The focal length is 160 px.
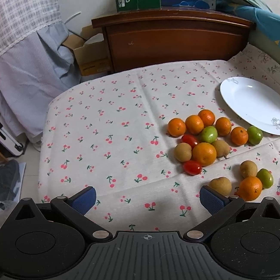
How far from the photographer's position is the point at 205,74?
38.2 centimetres

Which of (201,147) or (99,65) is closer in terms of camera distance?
(201,147)

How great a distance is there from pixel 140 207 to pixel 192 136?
130 millimetres

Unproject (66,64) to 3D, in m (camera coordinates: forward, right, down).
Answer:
(0.518, -0.283, -0.288)

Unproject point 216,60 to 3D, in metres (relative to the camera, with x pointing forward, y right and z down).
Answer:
(0.418, 0.234, -0.252)

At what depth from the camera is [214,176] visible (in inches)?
8.13

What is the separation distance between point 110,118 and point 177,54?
309 millimetres

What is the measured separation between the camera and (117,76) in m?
0.399

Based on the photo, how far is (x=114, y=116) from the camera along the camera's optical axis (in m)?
0.305

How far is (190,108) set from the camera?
0.301m

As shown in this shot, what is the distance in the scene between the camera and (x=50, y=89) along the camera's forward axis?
1.705 ft

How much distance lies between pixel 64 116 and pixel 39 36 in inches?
14.32

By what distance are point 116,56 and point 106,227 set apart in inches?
17.38

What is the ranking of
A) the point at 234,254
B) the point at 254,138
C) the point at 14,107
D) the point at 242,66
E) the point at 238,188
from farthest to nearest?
the point at 14,107 > the point at 242,66 > the point at 254,138 > the point at 238,188 > the point at 234,254

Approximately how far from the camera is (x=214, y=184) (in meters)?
0.179

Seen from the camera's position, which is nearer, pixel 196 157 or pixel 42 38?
pixel 196 157

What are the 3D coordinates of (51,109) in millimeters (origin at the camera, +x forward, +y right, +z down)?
(352, -220, -79)

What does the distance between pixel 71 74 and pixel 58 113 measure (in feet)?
1.092

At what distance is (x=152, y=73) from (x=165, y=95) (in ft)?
0.324

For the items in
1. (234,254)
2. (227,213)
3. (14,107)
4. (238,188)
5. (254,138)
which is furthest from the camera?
(14,107)

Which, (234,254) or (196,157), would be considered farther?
(196,157)

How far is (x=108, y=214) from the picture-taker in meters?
0.189

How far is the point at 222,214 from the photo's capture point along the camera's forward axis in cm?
6.8
